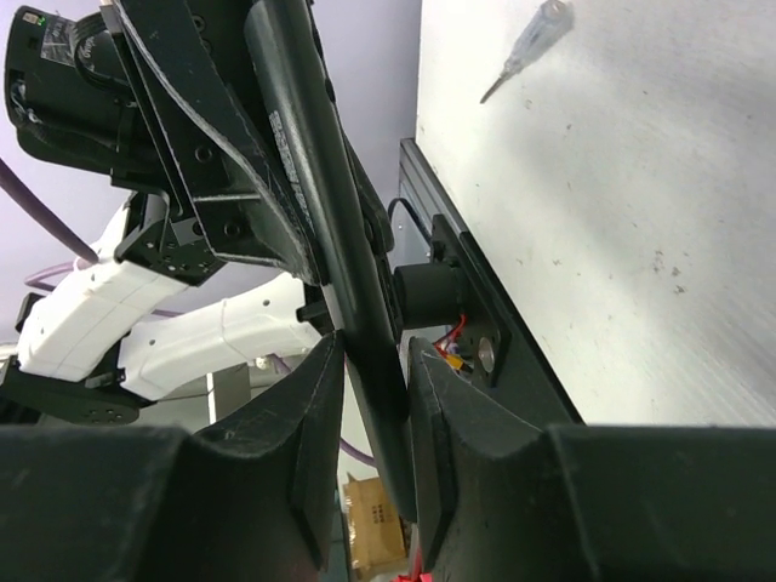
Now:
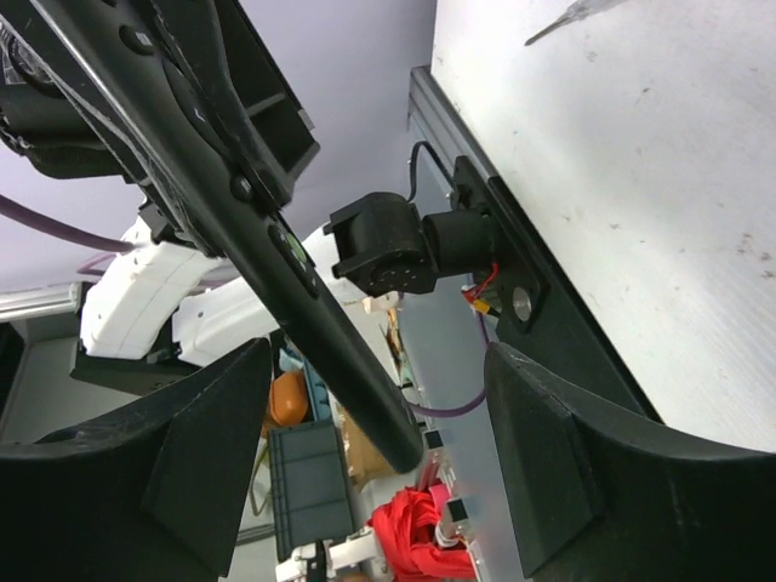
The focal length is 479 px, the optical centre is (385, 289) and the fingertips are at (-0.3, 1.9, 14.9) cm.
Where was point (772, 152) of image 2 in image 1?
[668, 166]
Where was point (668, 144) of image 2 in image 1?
[590, 174]
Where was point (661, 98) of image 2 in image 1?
[581, 132]
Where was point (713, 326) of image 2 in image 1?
[642, 353]
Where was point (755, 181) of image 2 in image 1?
[658, 196]
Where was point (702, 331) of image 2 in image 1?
[634, 360]
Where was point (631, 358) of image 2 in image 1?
[580, 401]
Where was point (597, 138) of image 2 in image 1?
[537, 179]
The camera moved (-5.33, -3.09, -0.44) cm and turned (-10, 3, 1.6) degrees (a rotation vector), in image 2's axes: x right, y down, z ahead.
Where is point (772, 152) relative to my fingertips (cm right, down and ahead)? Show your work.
Match in image 1: (668, 166)
Lens distortion: small
Corrected for the turn = (668, 166) rotated by (10, -3, -1.6) degrees = (647, 69)
Disparity in x = 647 - 772 = -125 px
Pixels from centre = 647 - 385 = 262 px
Depth = (focal length × move right - pixels from centre × move ahead) / disparity = (479 × (-5.33) - 262 × (-0.44)) / (-125) = (-2553.07 - (-115.28)) / (-125) = -2437.79 / (-125) = 19.5 cm
Right of the camera ≈ 16.0 cm
Down from the camera ≈ -5.7 cm
Offset = (right, down, depth) - fingertips = (16.0, -5.7, 19.5) - (-0.3, 1.9, 14.9) = (16.3, -7.6, 4.6) cm
Is that point where the fingertips would close? no
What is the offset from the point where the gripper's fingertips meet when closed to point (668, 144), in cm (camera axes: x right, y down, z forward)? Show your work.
Match in image 1: (590, 174)
Lens distortion: small
Corrected for the turn = (590, 174) rotated by (10, -3, -1.6) degrees = (568, 79)
Disparity in x = 568 - 668 = -100 px
Pixels from centre = 568 - 385 = 183 px
Depth = (focal length × move right - pixels from centre × move ahead) / disparity = (479 × (-5.33) - 183 × (-0.44)) / (-100) = (-2553.07 - (-80.52)) / (-100) = -2472.55 / (-100) = 24.7 cm
Right of the camera ≈ 14.8 cm
Down from the camera ≈ -7.6 cm
Offset = (right, down, depth) - fingertips = (14.8, -7.6, 24.7) - (-0.3, 1.9, 14.9) = (15.1, -9.5, 9.8) cm
Is that point where the fingertips would close? no
